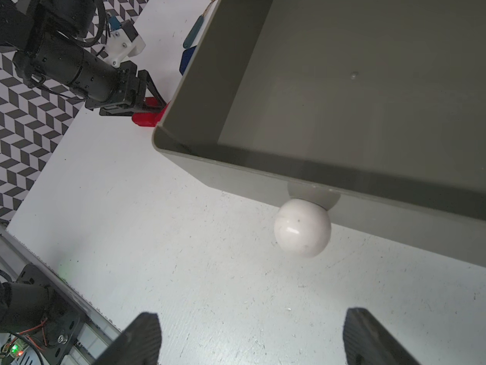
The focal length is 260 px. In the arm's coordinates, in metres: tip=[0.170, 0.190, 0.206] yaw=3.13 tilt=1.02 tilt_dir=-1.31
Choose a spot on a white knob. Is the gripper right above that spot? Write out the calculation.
White knob: at (302, 221)
Spot straight below the gripper: (320, 323)
Error right in the picture ~ 0.020 m, after correcting for the viewing angle (in raw pixels, the point is left of the landing spot)
Error up in the picture ~ 0.038 m
Picture right, in the arm's axes = (cos(yaw), sin(yaw)) = (cos(3.13), sin(3.13)) = (-1.000, 0.012)
Picture up, in the arm's axes = (-sin(yaw), cos(yaw)) = (-0.012, -1.000)
Move = error right * picture right + error up * picture up = 0.020 * (-1.000, 0.012) + 0.038 * (-0.012, -1.000) = (-0.020, -0.038) m
Target = tip + move = (0.170, 0.190) + (-0.020, -0.038) = (0.150, 0.152) m
Length of the move = sqrt((-0.020)**2 + (-0.038)**2) = 0.043 m
Lined up (within 0.02 m)? 0.043 >= 0.02, so no
